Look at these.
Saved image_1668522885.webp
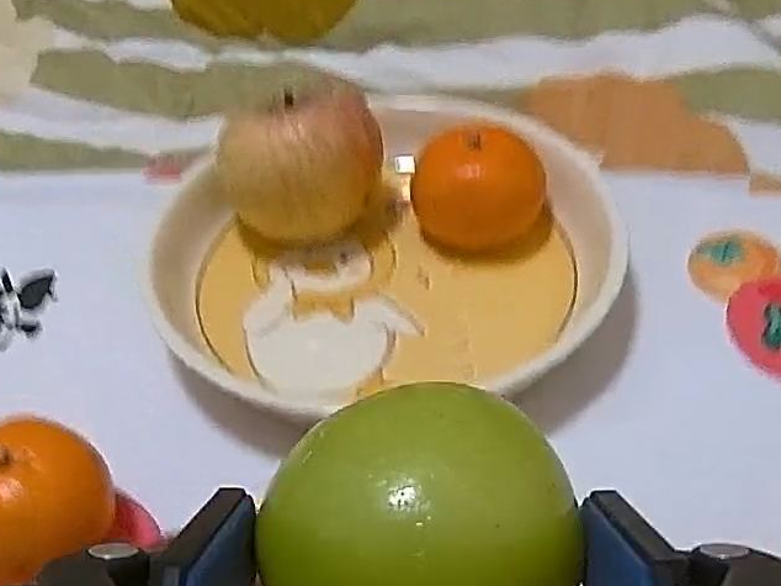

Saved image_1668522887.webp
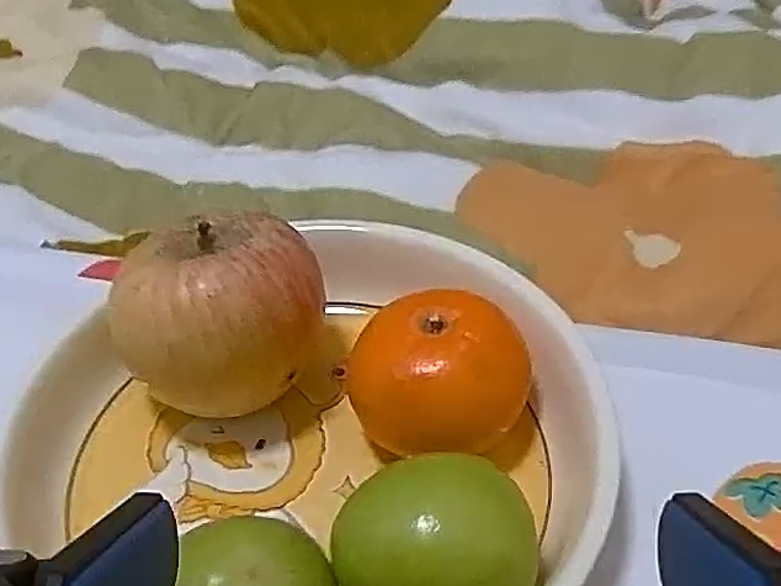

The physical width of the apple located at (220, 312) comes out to 72 mm.
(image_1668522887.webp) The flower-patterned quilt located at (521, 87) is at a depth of 773 mm.
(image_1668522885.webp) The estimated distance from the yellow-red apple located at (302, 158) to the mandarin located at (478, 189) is 74 mm.
